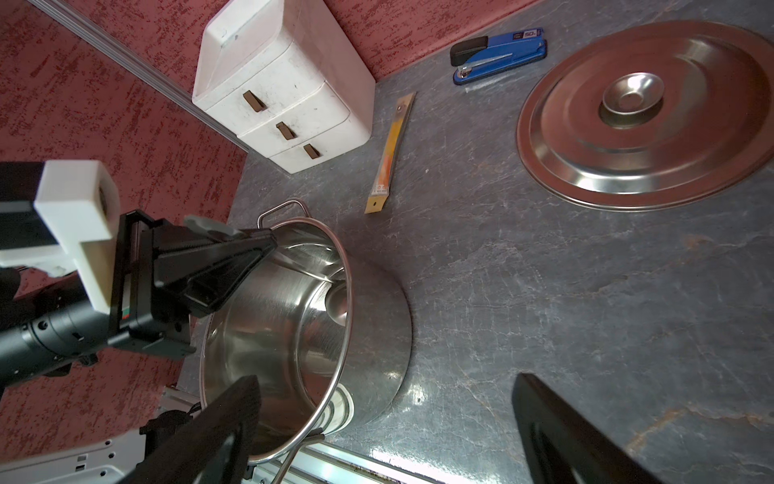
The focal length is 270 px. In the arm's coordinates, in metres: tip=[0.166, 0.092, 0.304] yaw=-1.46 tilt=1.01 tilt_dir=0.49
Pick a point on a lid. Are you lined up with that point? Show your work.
Lid: at (646, 126)
Where the gripper would land if lowered straight down: (511, 382)
Offset right in the picture ≈ 0.203 m
Offset up in the picture ≈ 0.259 m
Picture right, in the arm's axes = (cos(yaw), sin(yaw)) = (cos(-1.46), sin(-1.46)) = (0.111, -0.994)
Picture up, in the arm's axes = (-sin(yaw), cos(yaw)) = (0.994, 0.111)
Move = offset right * picture right + offset up * picture up = 0.203 * (0.111, -0.994) + 0.259 * (0.994, 0.111) = (0.280, -0.173) m
New position = tip + move = (0.166, 0.092) + (0.280, -0.173) = (0.446, -0.081) m
Length of the move = sqrt(0.280^2 + (-0.173)^2) = 0.329 m
Lined up (within 0.02 m)? 0.329 >= 0.02, so no
